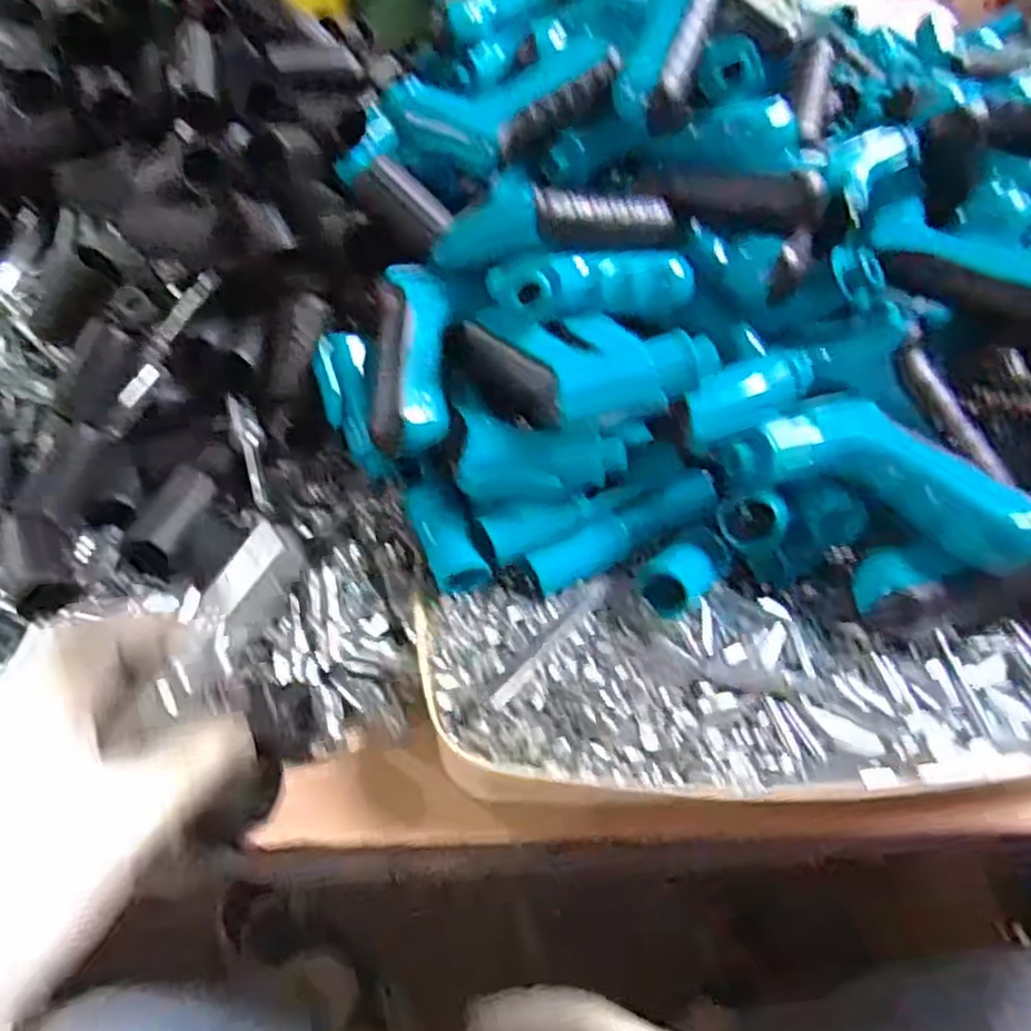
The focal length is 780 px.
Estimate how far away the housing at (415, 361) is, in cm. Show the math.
Edge pixels: (410, 265), (409, 456)
Real size ≈ 10.8 cm
Size in pixels = √((410 − 409)² + (456 − 265)²) = 191 px
Distance from the camera = focal length × real size / size in pixels = 780 × 10.8 / 191 = 44.1 cm
